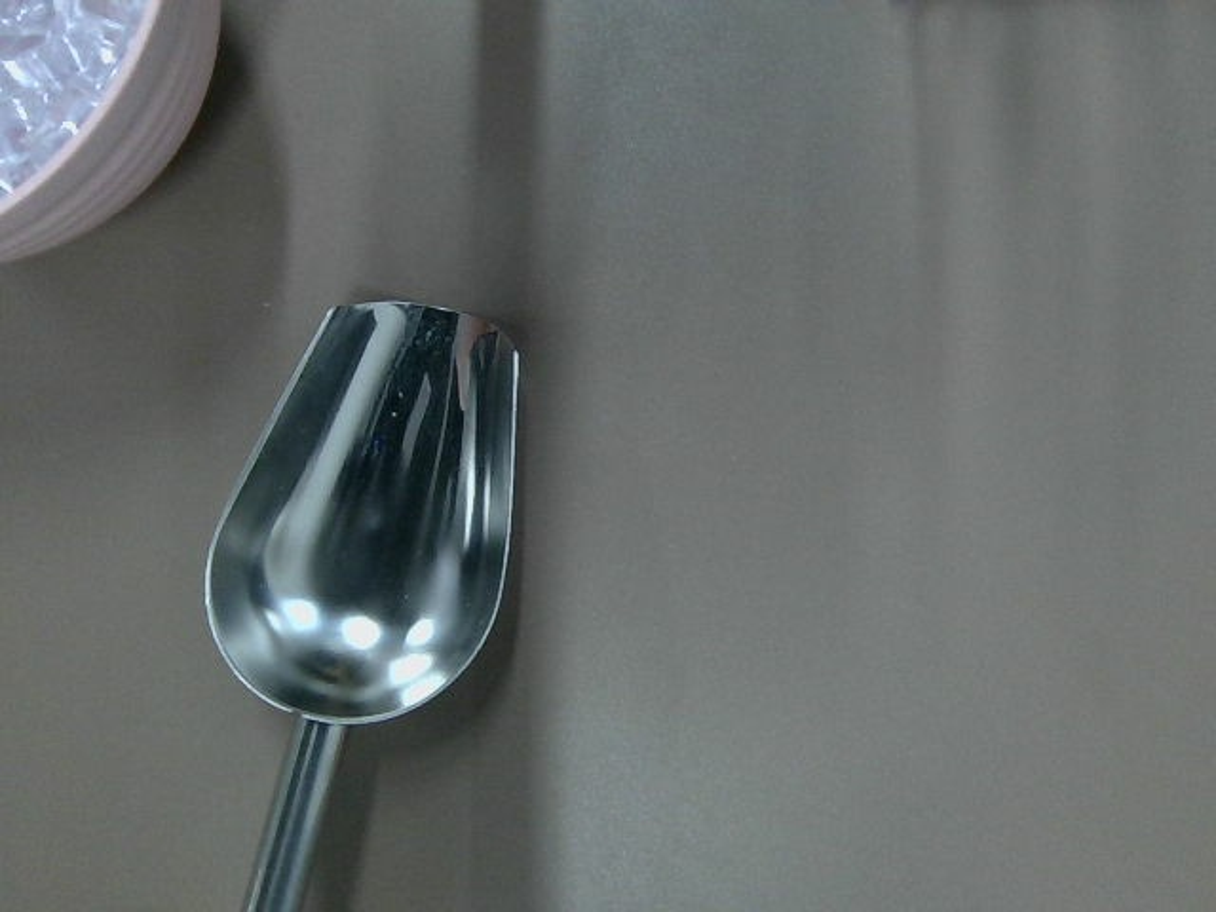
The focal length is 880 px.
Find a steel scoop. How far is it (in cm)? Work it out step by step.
Pixel: (371, 551)
Opposite edges: (213, 541), (468, 668)
Apparent span = √((468 - 213)² + (668 - 541)²) = 285 px
Real span ≈ 9.1 cm
Depth = focal length · real span / apparent span = 880 · 9.1 / 285 = 28.1 cm
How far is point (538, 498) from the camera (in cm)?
30.6
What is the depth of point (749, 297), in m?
0.30
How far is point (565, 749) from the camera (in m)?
0.30
